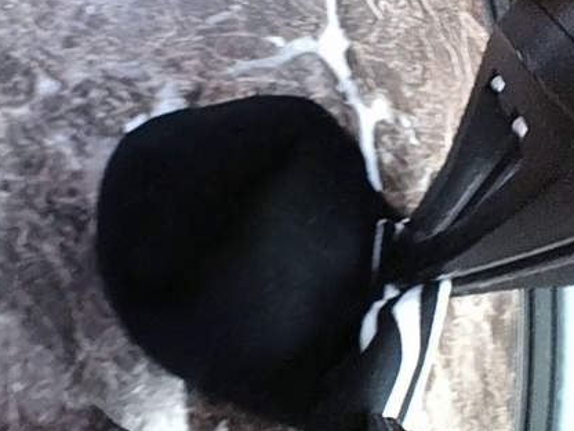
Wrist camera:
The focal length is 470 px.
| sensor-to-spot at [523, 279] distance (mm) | 106 |
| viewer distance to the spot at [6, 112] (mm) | 90 |
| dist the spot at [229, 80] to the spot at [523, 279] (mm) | 93 |
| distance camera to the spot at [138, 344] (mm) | 102 |
